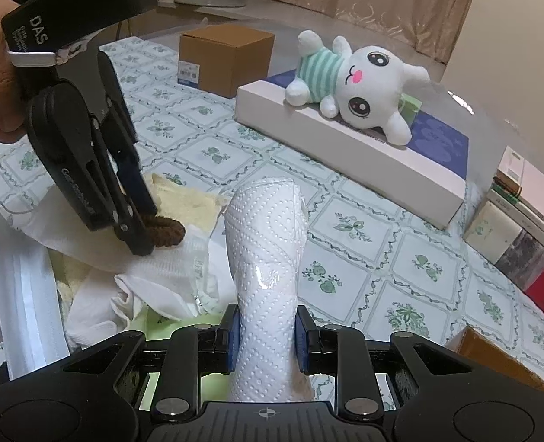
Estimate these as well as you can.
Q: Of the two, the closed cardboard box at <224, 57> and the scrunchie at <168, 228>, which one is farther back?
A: The closed cardboard box
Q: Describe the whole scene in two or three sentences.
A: A table with a floral-patterned covering holds several boxes, a plush toy and a pile of crumpled white and pale fabric-like material. A black gripper reaches in from the left near a fuzzy brown item, while the black gripper at the bottom of the view is at a long, wrinkled white item. More boxes are partly visible along the right side.
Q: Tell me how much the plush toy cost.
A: I can't tell the plush toy's price from a photo.
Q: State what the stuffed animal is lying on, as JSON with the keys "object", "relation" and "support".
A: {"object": "stuffed animal", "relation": "on", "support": "long white and purple box"}
